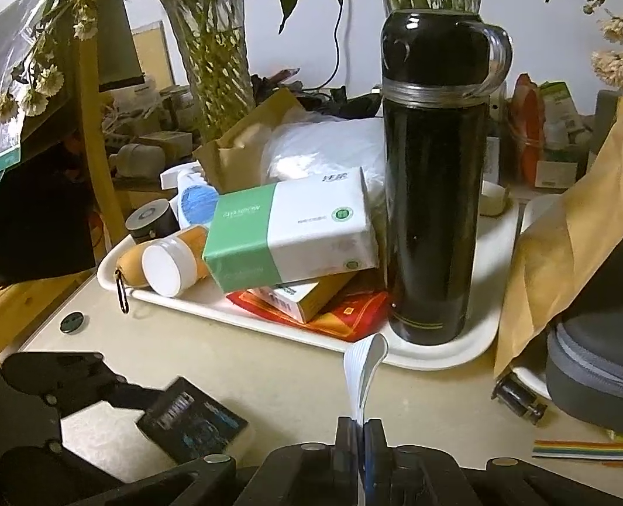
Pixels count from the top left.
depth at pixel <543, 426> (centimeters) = 24.8
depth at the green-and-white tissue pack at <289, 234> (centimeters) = 32.1
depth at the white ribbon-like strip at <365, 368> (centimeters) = 14.7
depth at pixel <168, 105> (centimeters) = 103.6
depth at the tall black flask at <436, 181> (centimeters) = 25.1
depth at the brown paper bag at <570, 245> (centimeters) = 24.8
